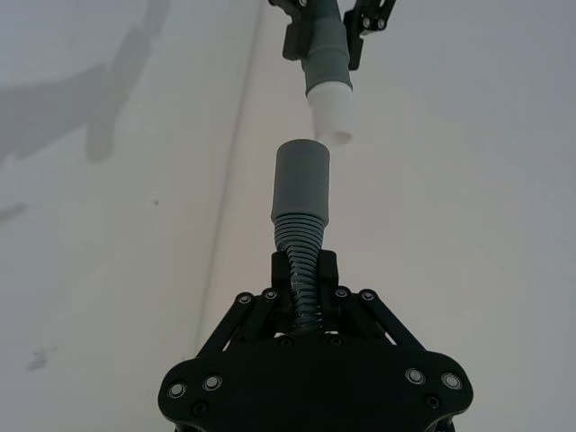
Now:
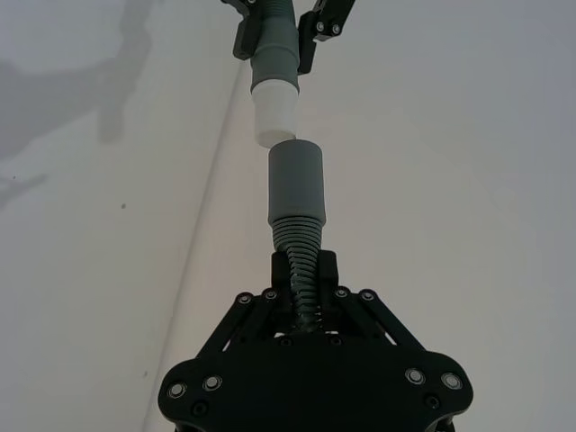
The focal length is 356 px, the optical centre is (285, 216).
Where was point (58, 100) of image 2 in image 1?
[95, 107]
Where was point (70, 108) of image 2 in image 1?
[106, 114]
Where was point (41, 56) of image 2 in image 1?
[78, 65]
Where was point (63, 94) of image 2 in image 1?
[99, 101]
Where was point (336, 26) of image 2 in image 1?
[381, 21]
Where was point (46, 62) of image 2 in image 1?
[82, 71]
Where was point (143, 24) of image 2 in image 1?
[165, 21]
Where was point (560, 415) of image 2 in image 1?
out of view
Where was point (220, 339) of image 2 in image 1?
on the gripper
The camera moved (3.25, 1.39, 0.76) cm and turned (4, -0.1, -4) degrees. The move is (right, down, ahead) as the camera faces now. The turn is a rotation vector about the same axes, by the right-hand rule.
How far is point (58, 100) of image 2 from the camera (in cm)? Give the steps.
Same point in image 1: (95, 107)
Lens distortion: small
With the camera's turn undone = (95, 107) rotated by (-4, 0.1, 4) degrees = (107, 121)
Parallax in x = 107 - 58 = 49 px
Pixels from centre = 107 - 285 = -178 px
Depth = (focal length * move right - pixels from centre * move ahead) / parallax = (356 * 3.25 - (-178) * 0.76) / 49 = (1157 - (-135.28)) / 49 = 1292.28 / 49 = 26.4 cm
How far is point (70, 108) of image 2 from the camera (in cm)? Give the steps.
Same point in image 1: (106, 114)
Lens distortion: small
With the camera's turn undone = (106, 114) rotated by (-4, 0.1, 4) degrees = (117, 129)
Parallax in x = 117 - 70 = 47 px
Pixels from centre = 117 - 285 = -168 px
Depth = (focal length * move right - pixels from centre * move ahead) / parallax = (356 * 3.25 - (-168) * 0.76) / 47 = (1157 - (-127.68)) / 47 = 1284.68 / 47 = 27.3 cm
